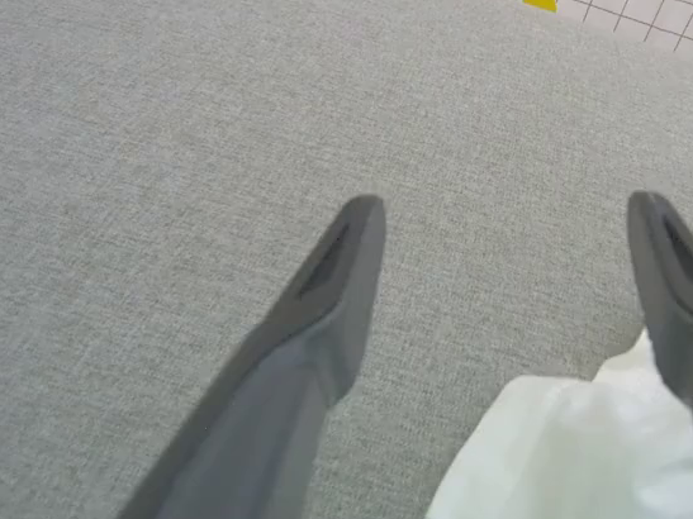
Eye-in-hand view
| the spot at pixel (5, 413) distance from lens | 0.18 m |
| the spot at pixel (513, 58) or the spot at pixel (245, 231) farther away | The spot at pixel (513, 58) |
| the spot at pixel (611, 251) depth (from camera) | 0.23 m |
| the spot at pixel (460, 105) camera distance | 0.28 m |
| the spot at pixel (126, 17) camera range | 0.30 m |
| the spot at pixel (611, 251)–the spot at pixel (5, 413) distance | 0.19 m |
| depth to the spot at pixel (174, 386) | 0.19 m |
